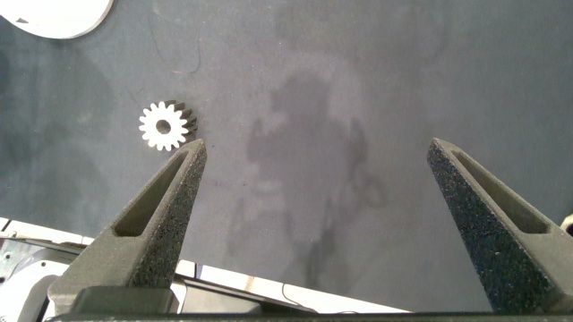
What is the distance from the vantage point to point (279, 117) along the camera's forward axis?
1.051 ft

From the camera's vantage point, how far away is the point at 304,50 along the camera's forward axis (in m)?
0.302

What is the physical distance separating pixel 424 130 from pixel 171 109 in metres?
0.270

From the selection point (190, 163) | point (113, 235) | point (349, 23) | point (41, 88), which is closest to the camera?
point (113, 235)

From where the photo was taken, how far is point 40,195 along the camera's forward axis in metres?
0.352

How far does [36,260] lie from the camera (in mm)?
426

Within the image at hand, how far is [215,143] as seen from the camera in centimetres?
33.0

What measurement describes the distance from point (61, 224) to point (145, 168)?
140mm

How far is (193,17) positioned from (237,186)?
0.614ft

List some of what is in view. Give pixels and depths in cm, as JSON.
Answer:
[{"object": "disc", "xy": [62, 16], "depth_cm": 29.3}, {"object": "larger gear", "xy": [165, 125], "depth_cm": 30.6}]

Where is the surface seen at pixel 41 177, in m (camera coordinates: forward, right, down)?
(0.346, -0.299, 0.019)

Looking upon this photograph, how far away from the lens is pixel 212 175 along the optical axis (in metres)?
0.340

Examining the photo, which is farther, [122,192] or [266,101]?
[122,192]

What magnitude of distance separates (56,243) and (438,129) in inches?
22.28

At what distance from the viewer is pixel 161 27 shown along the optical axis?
0.980 ft

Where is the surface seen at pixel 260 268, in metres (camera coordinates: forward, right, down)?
(0.372, -0.039, 0.138)

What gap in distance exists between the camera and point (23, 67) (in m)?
0.314

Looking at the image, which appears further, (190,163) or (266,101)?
(266,101)
